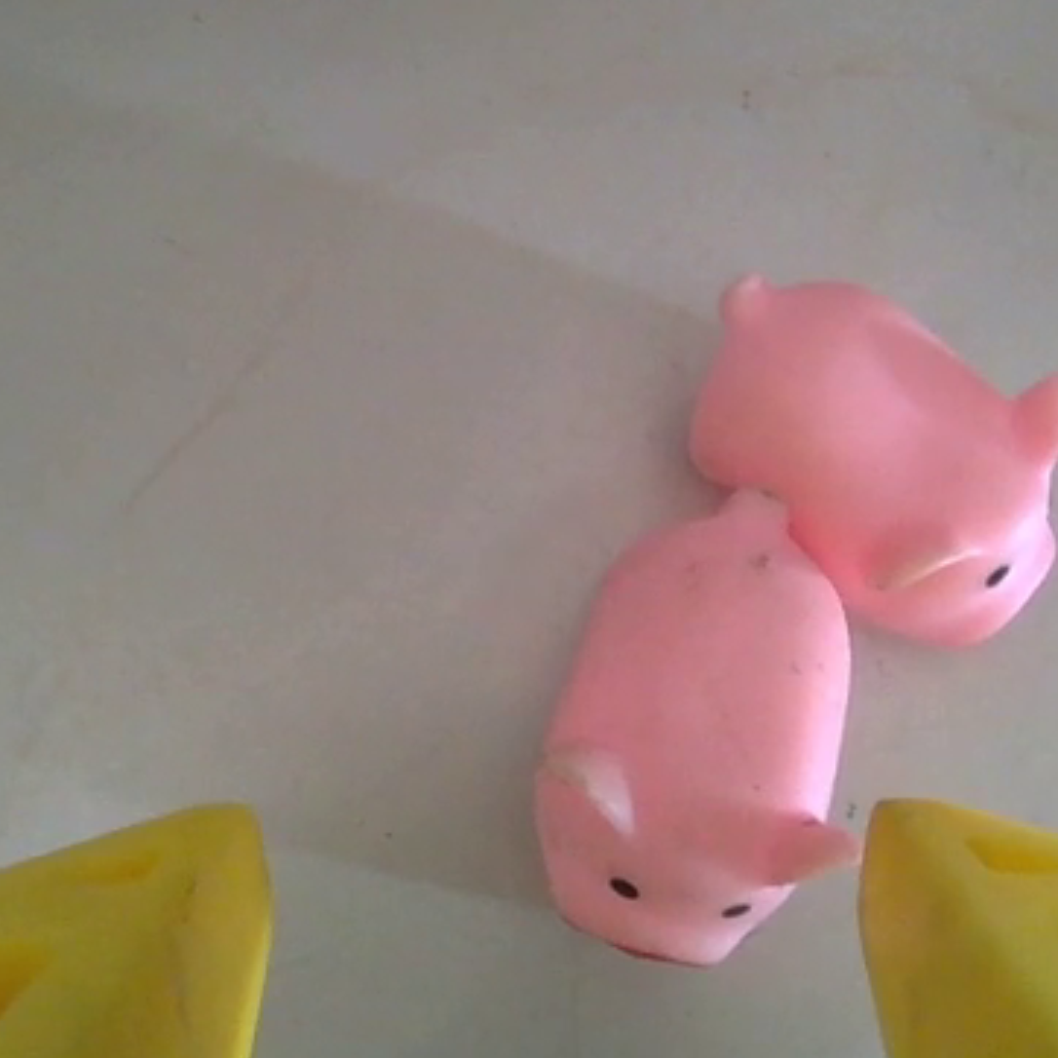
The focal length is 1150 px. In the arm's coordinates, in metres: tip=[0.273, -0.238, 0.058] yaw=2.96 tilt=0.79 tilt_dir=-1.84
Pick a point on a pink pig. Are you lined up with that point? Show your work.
Pink pig: pixel (697, 735)
Spot straight below the gripper: (546, 857)
Gap right in the picture ~ 0.014 m
Gap up in the picture ~ 0.011 m
Picture right, in the arm's axes = (cos(yaw), sin(yaw)) = (cos(2.96), sin(2.96)) = (-0.984, 0.181)
Picture up, in the arm's axes = (-sin(yaw), cos(yaw)) = (-0.181, -0.984)
Move = gap right * picture right + gap up * picture up = 0.014 * (-0.984, 0.181) + 0.011 * (-0.181, -0.984) = (-0.016, -0.008) m
Target = tip + move = (0.273, -0.238) + (-0.016, -0.008) = (0.257, -0.246) m
Distance to move = sqrt((-0.016)**2 + (-0.008)**2) = 0.018 m
Lined up (within 0.02 m)? 0.018 < 0.02, so yes
